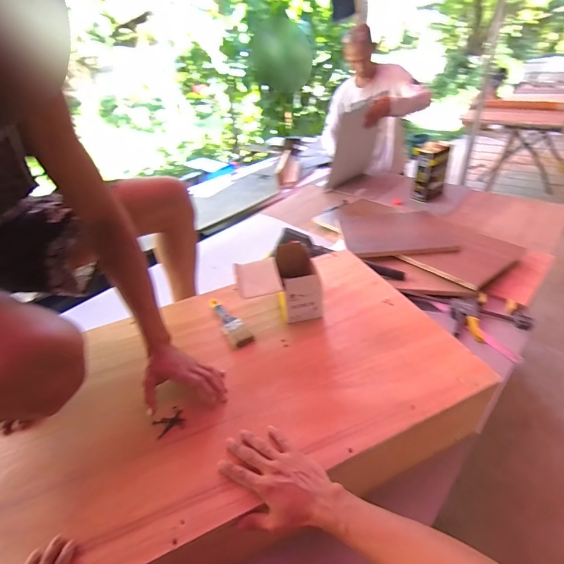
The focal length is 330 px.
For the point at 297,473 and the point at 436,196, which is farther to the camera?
the point at 436,196

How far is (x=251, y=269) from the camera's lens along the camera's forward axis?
2.658 feet

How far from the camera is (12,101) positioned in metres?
0.387

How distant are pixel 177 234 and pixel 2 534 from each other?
2.106 ft

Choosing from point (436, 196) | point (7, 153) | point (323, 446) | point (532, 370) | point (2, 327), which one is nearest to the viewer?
point (2, 327)

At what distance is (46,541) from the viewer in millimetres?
467

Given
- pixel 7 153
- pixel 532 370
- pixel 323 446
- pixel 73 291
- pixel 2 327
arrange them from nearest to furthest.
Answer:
pixel 2 327
pixel 7 153
pixel 323 446
pixel 73 291
pixel 532 370

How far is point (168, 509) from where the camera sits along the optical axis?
49.4 centimetres

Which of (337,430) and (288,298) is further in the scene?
(288,298)

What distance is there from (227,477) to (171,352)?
0.245 m

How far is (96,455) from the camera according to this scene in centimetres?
56.2

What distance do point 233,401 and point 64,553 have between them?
12.05 inches

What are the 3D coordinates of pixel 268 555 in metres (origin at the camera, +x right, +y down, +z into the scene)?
(-0.024, 0.473, 0.572)

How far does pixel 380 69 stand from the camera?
1876 mm

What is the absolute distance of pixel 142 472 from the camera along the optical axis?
1.769 ft

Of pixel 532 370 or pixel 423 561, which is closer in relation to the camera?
pixel 423 561

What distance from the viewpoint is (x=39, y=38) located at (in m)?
0.417

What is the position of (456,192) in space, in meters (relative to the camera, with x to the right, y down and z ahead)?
(0.868, -0.444, 1.641)

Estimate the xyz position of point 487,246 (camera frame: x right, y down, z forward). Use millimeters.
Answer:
(714, -125, 1150)

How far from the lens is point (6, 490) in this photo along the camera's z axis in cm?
53.0

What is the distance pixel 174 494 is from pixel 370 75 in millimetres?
2177

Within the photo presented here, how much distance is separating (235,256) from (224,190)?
137.1 centimetres

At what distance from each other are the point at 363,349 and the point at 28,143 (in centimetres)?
67.7
